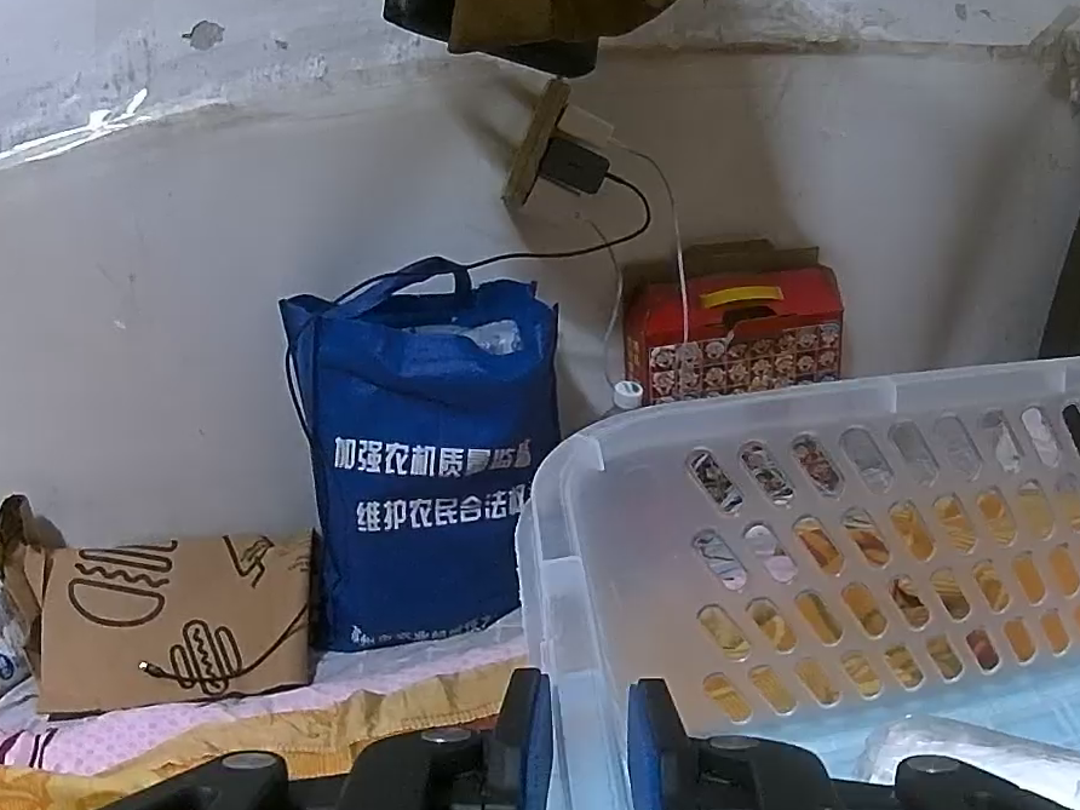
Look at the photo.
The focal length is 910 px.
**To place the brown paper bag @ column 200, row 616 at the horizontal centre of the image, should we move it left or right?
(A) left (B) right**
B

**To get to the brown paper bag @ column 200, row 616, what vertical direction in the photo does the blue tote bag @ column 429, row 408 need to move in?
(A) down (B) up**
A

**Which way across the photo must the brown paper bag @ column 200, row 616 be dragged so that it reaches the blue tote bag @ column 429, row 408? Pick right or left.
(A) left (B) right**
B

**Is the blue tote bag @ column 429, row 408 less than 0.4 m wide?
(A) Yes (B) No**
A

